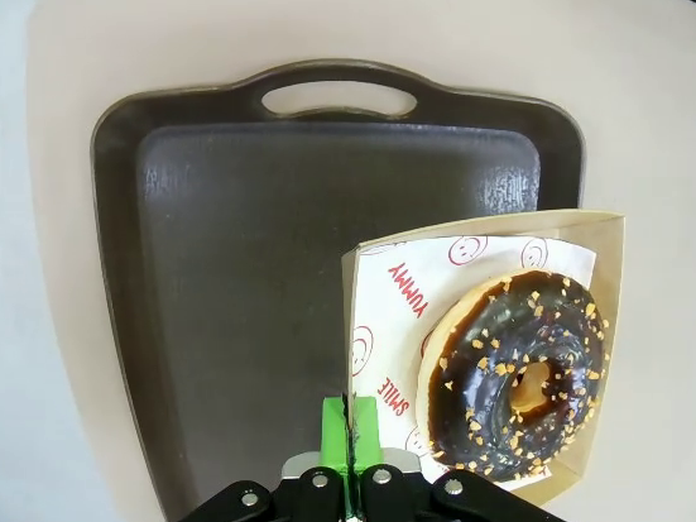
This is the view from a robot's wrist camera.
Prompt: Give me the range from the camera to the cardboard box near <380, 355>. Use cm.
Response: It's about 15.4 cm away.

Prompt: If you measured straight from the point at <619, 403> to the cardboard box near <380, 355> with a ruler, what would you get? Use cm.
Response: Looks like 28.6 cm.

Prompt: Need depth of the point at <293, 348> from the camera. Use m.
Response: Roughly 0.296 m from the viewpoint.

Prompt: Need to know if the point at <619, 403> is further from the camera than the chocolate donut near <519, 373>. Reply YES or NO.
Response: YES.

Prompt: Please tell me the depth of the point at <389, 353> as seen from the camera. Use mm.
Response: Approximately 155 mm.

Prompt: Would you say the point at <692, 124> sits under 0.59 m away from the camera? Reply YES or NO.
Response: YES.

